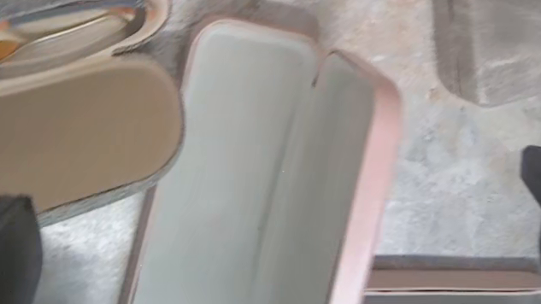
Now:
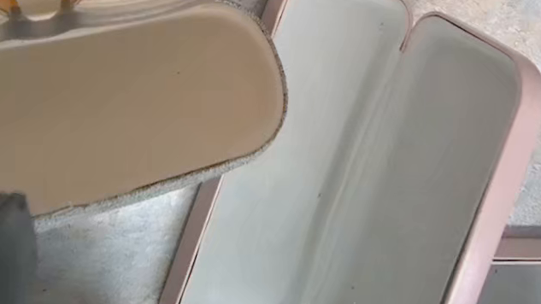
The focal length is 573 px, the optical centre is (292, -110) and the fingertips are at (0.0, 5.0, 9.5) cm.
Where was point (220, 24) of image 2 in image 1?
[135, 73]
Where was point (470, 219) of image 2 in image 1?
[343, 231]
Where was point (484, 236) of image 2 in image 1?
[357, 247]
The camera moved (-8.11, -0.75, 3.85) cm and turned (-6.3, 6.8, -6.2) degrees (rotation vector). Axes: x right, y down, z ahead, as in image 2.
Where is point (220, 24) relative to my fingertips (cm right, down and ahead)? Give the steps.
Match in image 1: (135, 73)
Lens distortion: small
Corrected for the turn = (135, 73) rotated by (6.3, -6.8, 6.2) degrees = (49, -10)
Disparity in x = 49 − 220 = -171 px
Pixels from centre = 49 − 292 = -243 px
Depth = (focal length × move right − pixels from centre × move ahead) / disparity = (573 × (-8.11) − (-243) × 3.85) / (-171) = (-4647.03 − (-935.55)) / (-171) = -3711.48 / (-171) = 21.7 cm
Right of the camera ≈ -2.7 cm
Down from the camera ≈ 4.7 cm
Offset = (right, down, depth) − fingertips = (-2.7, 4.7, 21.7) − (0.0, 5.0, 9.5) = (-2.7, -0.3, 12.2) cm
Is that point where the fingertips would close? no
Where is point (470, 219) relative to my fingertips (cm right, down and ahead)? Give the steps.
Match in image 1: (343, 231)
Lens distortion: small
Corrected for the turn = (343, 231) rotated by (6.3, -6.8, 6.2) degrees = (242, 150)
Disparity in x = 242 − 470 = -228 px
Pixels from centre = 242 − 292 = -50 px
Depth = (focal length × move right − pixels from centre × move ahead) / disparity = (573 × (-8.11) − (-50) × 3.85) / (-228) = (-4647.03 − (-192.5)) / (-228) = -4454.53 / (-228) = 19.5 cm
Right of the camera ≈ 6.1 cm
Down from the camera ≈ 10.4 cm
Offset = (right, down, depth) − fingertips = (6.1, 10.4, 19.5) − (0.0, 5.0, 9.5) = (6.1, 5.4, 10.0) cm
Is that point where the fingertips would close? no
